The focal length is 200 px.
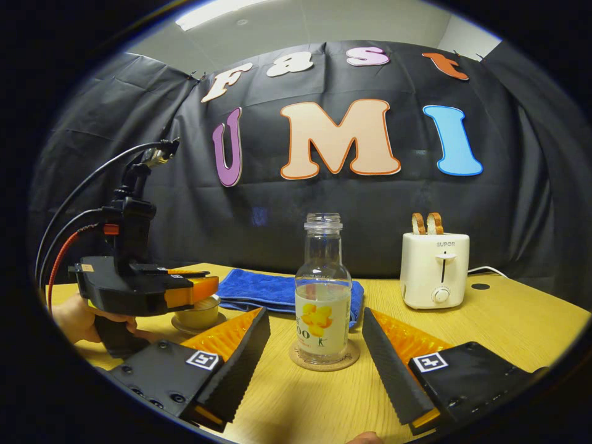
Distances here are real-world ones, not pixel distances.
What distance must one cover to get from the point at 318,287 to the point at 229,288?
1.051 ft

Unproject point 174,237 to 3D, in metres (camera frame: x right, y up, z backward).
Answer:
(-0.528, -0.068, -0.731)

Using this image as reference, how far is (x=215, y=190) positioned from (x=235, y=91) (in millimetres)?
589

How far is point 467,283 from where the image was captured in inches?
14.95

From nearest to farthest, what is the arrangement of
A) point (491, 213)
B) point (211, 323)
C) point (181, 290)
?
point (181, 290) → point (211, 323) → point (491, 213)

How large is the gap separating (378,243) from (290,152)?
17.60 inches

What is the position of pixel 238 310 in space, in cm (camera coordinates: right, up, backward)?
(-12.6, -20.5, -35.7)

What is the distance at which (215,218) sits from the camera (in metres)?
0.741

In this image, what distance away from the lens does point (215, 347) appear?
8.3cm

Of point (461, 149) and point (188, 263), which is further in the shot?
point (188, 263)

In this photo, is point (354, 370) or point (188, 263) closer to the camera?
point (354, 370)

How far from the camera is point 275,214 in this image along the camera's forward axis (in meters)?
0.666

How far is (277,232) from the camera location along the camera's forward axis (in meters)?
0.668

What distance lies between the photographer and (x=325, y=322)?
18.0 cm

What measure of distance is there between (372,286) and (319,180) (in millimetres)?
404

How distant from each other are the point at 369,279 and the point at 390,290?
12.0 cm

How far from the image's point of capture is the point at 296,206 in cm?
63.8

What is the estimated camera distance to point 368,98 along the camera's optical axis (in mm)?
537

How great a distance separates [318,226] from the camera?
0.626ft

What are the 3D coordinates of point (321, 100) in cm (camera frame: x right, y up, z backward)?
(7.6, 51.4, -59.7)

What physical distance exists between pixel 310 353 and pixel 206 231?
69.6 cm

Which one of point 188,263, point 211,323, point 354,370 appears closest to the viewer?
point 354,370

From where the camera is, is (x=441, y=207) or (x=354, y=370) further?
(x=441, y=207)
